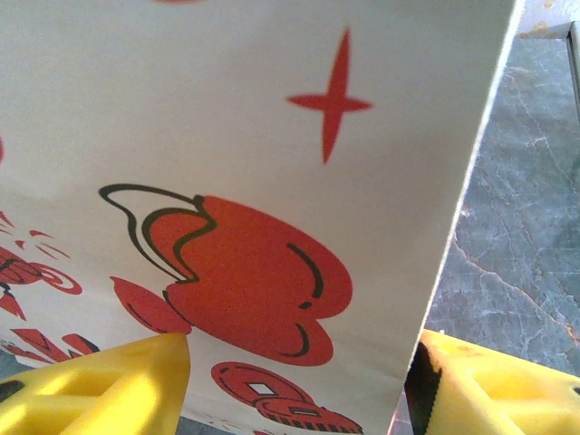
Of the two, the point at [542, 72] and the point at [297, 49], the farther is the point at [542, 72].
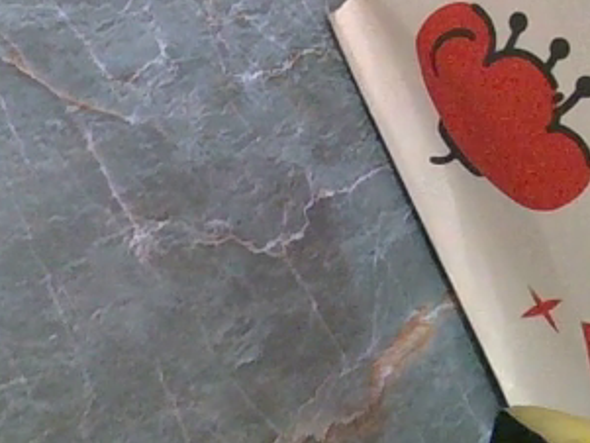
Of the two, the point at [73, 381] and the point at [369, 344], the farther is the point at [369, 344].
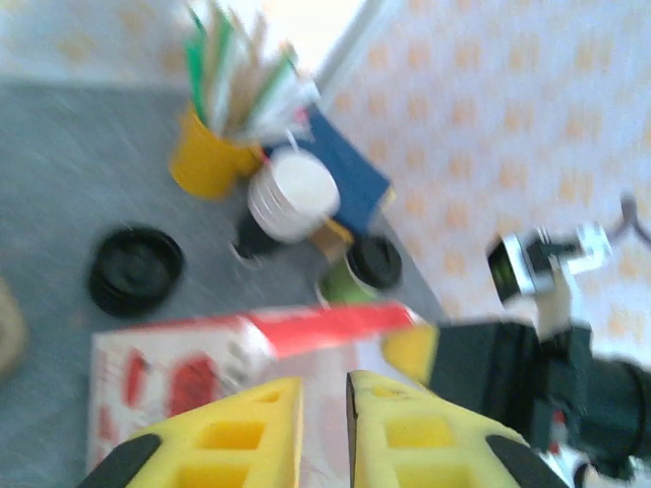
Of the two, the point at [598, 48] and the point at [413, 455], the farther is the point at [598, 48].
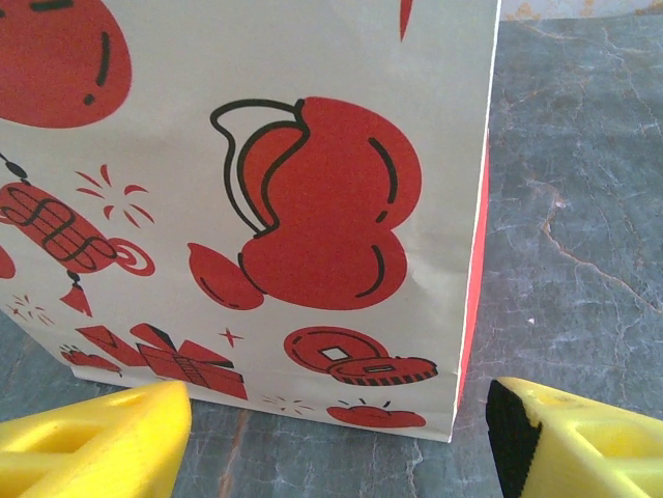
Of the two, the point at [352, 298] and the point at [616, 305], the farther is the point at [616, 305].
